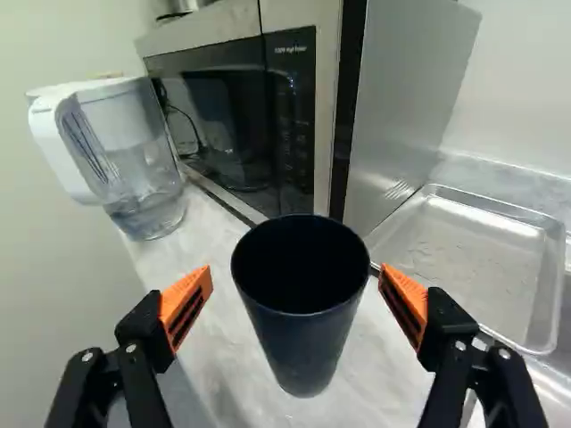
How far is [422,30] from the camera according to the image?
211 mm

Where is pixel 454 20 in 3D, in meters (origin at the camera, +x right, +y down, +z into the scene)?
(0.201, -0.256, 0.252)

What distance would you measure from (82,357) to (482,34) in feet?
2.167

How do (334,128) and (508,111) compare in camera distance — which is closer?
(334,128)

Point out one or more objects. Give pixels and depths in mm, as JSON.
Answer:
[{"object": "table", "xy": [388, 383], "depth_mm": 214}, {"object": "nearby tray", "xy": [468, 259], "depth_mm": 335}, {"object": "dark cup", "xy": [305, 335], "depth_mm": 119}]

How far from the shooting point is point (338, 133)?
0.612 feet

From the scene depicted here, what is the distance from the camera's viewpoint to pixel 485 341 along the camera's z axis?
0.772 feet

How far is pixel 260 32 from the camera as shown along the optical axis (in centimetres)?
18.7

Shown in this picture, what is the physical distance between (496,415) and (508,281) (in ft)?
1.004

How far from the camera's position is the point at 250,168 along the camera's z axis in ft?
1.056

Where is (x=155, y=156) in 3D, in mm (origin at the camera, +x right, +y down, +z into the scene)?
(-240, -118, 366)

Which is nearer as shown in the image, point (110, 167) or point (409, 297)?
point (409, 297)

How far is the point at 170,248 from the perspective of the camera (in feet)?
1.306

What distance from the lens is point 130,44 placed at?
53.2 cm

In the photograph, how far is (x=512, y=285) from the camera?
0.290 metres

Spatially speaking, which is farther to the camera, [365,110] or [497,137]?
[497,137]

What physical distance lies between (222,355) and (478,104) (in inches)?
24.57

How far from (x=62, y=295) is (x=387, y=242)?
3.141 feet
